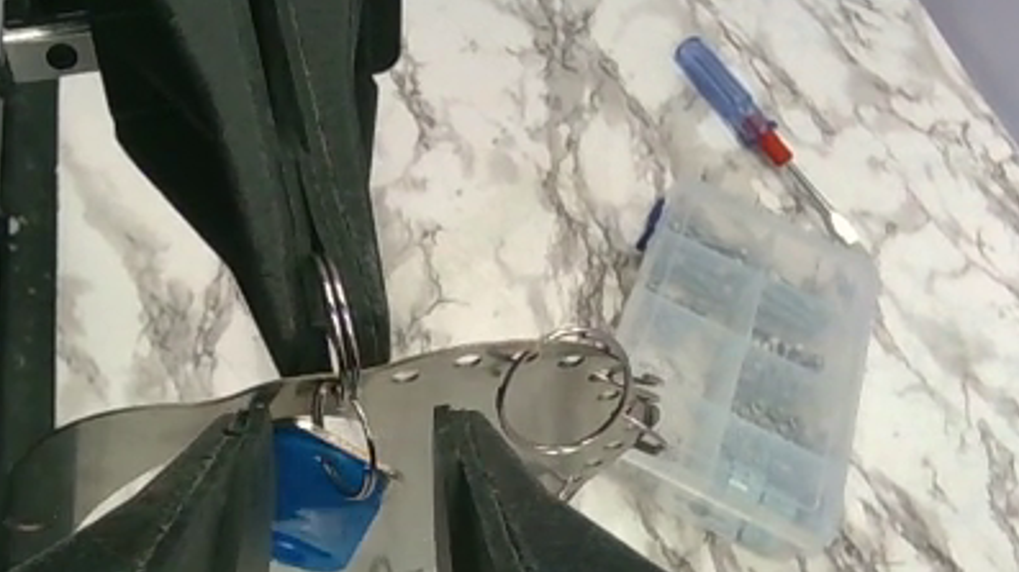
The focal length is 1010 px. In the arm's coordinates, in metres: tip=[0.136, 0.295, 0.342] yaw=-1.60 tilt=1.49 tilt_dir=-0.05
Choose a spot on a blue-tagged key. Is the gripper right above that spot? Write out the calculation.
Blue-tagged key: at (327, 506)
Where the gripper would land: (343, 453)
Error right in the image ≈ -0.001 m
Error up in the image ≈ -0.005 m
Image right, in the arm's axes = (cos(yaw), sin(yaw)) = (cos(-1.60), sin(-1.60)) = (-0.029, -1.000)
Image up, in the arm's axes = (-sin(yaw), cos(yaw)) = (1.000, -0.029)
Move = error right × image right + error up × image up = -0.001 × (-0.029, -1.000) + (-0.005) × (1.000, -0.029) = (-0.005, 0.001) m
Goal = tip + move = (0.136, 0.295) + (-0.005, 0.001) = (0.131, 0.296) m
Length of the move = √((-0.005)² + 0.001²) = 0.005 m
Lined up (within 0.02 m)? 0.005 < 0.02, so yes
